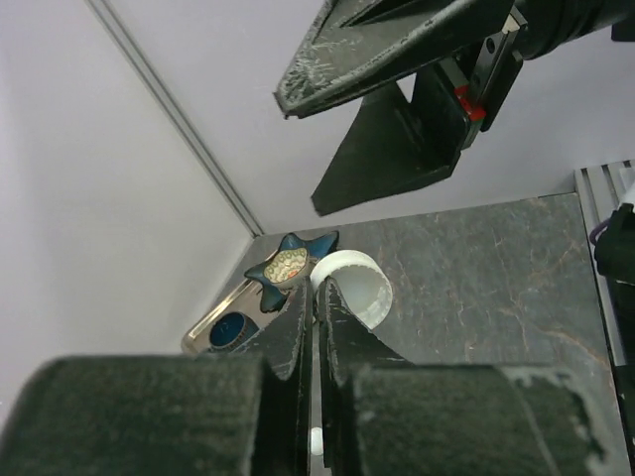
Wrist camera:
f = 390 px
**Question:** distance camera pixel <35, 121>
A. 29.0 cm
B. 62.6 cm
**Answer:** B

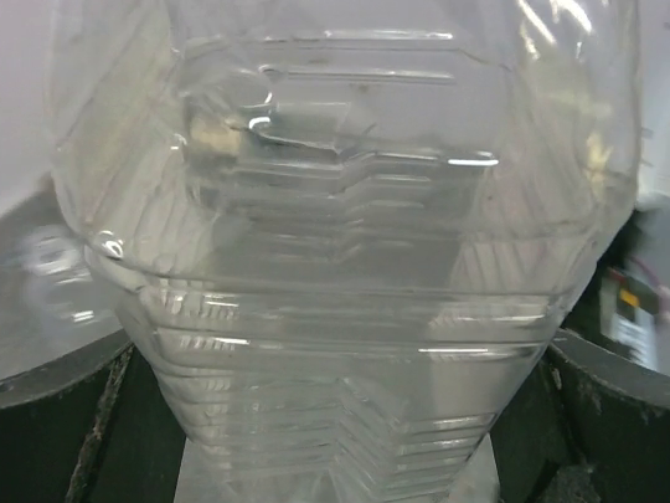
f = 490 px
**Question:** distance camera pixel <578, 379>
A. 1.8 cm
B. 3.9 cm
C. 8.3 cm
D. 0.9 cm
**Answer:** C

